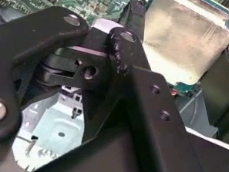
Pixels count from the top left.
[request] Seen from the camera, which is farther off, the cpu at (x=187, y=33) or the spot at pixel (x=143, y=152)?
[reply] It's the cpu at (x=187, y=33).
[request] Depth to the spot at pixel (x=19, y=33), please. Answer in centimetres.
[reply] Approximately 8.8 centimetres.
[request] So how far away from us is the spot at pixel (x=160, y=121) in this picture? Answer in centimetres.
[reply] About 7.6 centimetres from the camera.
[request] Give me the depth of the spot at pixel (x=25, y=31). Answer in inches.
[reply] I'd say 3.5 inches.
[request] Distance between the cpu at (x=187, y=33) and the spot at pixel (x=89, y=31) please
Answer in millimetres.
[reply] About 48 millimetres, straight-line.
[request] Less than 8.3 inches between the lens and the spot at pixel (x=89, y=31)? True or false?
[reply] True
